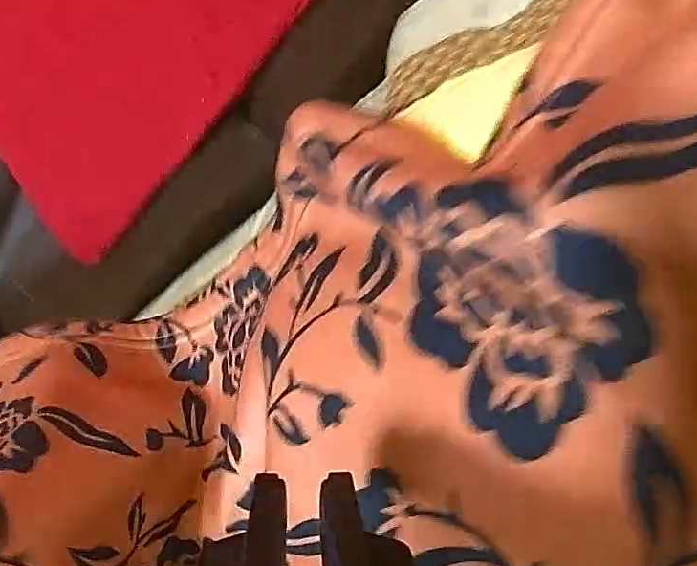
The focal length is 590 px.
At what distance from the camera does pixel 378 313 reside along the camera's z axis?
0.162 metres

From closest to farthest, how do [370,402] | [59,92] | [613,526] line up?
1. [613,526]
2. [370,402]
3. [59,92]

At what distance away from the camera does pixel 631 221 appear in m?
0.115

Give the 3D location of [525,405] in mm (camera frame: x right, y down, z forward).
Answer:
(38, 25, 120)

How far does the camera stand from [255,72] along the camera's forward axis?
42.0cm

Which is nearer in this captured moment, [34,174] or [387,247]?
[387,247]

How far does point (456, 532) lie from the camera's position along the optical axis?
0.119m

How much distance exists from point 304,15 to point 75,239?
0.353 meters

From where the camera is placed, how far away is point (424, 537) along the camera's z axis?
12.2cm

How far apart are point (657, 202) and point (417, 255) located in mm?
67

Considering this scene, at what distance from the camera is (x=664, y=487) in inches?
3.71

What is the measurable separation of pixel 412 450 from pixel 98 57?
44.5 centimetres

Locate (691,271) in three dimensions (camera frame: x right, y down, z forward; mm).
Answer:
(69, -4, 105)

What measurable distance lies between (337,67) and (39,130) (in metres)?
0.312

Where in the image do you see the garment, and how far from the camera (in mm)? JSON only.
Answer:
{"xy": [616, 329], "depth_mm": 112}

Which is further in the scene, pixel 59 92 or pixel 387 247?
pixel 59 92

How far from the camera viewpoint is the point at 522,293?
13.2 centimetres

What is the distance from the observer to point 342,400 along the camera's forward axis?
0.158 m
